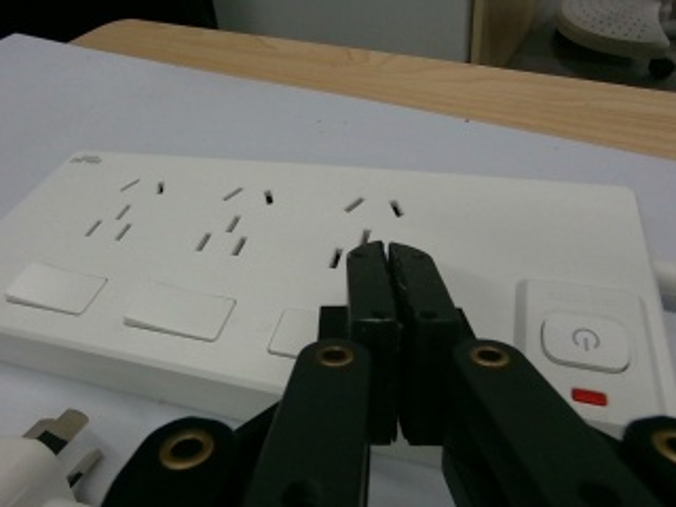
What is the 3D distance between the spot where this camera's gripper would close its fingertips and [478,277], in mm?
28

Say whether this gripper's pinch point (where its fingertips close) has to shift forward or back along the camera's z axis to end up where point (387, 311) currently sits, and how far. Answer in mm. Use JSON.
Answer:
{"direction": "back", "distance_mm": 33}

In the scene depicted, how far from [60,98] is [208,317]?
25.6 cm

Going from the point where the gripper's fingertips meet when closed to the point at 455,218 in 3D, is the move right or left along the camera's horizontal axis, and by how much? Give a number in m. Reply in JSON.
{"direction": "right", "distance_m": 0.024}

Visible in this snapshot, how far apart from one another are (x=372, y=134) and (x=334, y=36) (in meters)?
1.35

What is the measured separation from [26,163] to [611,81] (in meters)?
1.55

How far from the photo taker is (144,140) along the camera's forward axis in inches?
9.67

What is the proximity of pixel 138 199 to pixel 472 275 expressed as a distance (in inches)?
4.68

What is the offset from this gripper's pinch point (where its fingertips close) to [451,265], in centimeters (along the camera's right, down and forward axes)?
(2.0, -0.3, 1.3)

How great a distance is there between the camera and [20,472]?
0.313 ft

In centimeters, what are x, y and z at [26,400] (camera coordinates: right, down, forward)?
(-9.7, 4.6, 14.4)

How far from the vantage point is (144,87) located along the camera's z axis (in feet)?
0.95

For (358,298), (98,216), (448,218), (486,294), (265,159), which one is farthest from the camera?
(265,159)

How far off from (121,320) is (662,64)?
1669mm

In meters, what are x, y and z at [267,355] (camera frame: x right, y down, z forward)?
(-0.017, 0.025, 0.113)

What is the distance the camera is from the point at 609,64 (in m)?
1.41

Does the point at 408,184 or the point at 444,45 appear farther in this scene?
the point at 444,45

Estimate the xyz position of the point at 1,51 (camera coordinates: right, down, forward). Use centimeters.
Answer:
(-27.1, -16.2, 37.1)

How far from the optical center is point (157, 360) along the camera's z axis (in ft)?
0.39

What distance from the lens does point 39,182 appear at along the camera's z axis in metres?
0.23

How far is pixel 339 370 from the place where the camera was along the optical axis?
6.7cm

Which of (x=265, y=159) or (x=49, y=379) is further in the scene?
(x=265, y=159)

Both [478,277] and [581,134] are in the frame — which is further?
[581,134]

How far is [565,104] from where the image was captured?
0.25 meters

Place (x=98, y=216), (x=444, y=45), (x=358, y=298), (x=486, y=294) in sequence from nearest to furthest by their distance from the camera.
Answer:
(x=358, y=298)
(x=486, y=294)
(x=98, y=216)
(x=444, y=45)

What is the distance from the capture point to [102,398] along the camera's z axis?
0.14 m

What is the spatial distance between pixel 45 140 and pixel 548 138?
0.870 feet
